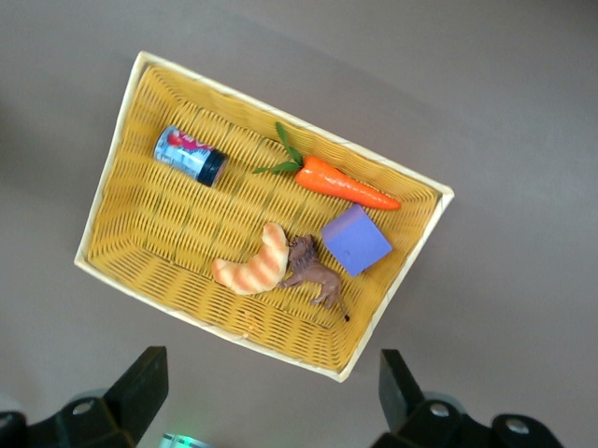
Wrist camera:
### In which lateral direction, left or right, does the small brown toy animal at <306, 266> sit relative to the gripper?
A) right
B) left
A)

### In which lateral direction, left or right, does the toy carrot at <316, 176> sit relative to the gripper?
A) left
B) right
B)

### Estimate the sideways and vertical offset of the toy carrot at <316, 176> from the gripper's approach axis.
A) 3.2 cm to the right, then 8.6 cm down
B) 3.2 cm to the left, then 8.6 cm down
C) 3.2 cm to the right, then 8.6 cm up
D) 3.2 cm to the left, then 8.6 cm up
C)

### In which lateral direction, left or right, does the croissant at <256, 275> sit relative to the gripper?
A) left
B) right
A)

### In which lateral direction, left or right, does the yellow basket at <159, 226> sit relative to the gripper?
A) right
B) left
B)

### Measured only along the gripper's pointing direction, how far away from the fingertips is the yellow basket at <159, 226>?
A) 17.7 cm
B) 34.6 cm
B)

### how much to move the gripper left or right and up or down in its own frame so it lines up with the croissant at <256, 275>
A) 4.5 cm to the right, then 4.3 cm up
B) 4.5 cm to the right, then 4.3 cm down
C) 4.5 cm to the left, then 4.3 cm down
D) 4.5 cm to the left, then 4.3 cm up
C)

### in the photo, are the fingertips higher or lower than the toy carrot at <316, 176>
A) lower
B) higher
A)

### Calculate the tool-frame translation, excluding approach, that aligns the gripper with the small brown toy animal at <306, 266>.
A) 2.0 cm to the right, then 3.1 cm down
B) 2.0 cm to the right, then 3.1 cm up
A)

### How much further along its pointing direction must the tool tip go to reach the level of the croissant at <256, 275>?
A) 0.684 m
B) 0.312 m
B)

